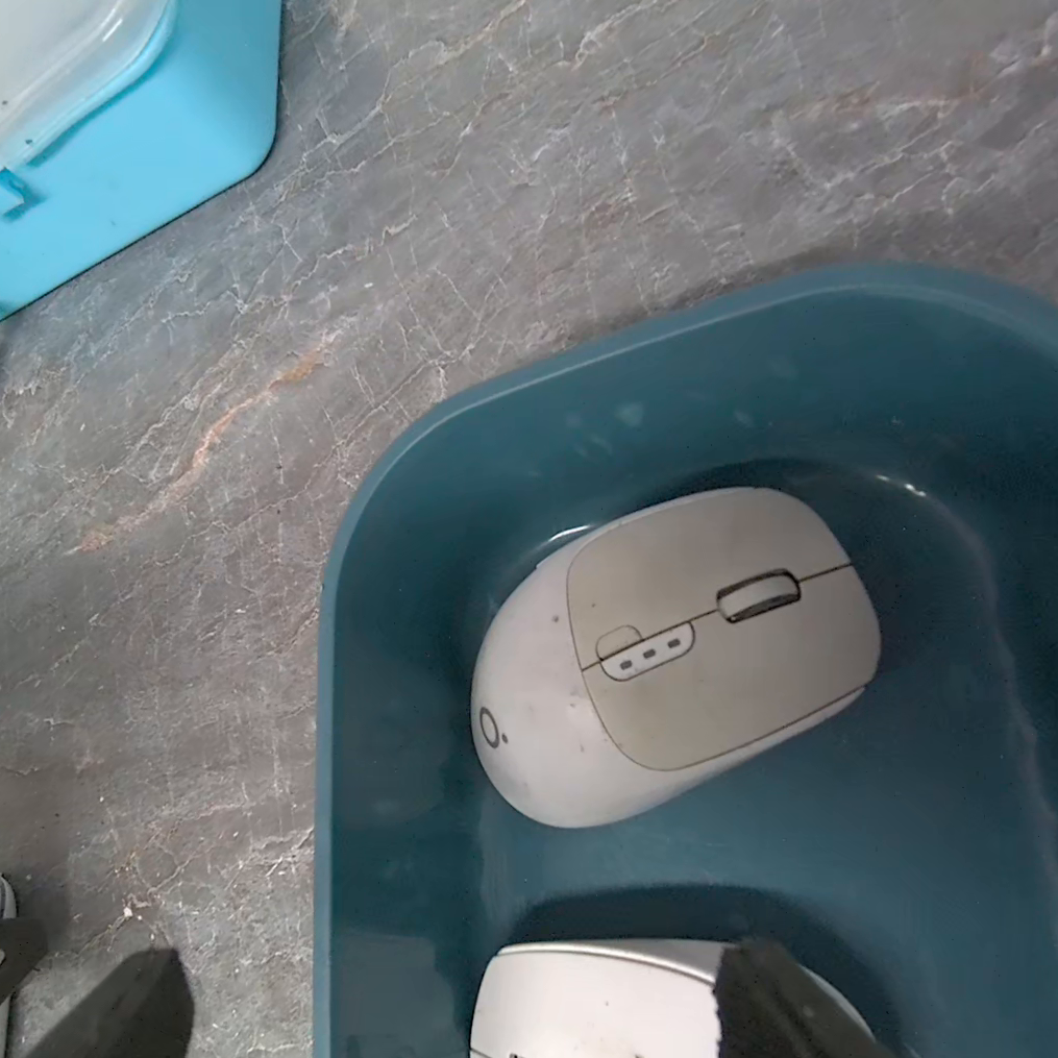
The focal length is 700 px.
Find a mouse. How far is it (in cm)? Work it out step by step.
Position in the image: (685, 636)
Edges: (474, 742), (847, 556)
Apparent size = sqrt((847 - 474)**2 + (742 - 556)**2) = 417 px
Physical size ~ 10.3 cm
Depth = focal length * physical size / apparent size = 700 * 10.3 / 417 = 17.3 cm
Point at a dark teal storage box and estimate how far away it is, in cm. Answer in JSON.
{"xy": [1032, 849], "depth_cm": 14.9}
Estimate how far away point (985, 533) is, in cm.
16.1
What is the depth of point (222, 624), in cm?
29.3
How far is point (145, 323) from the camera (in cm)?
36.3
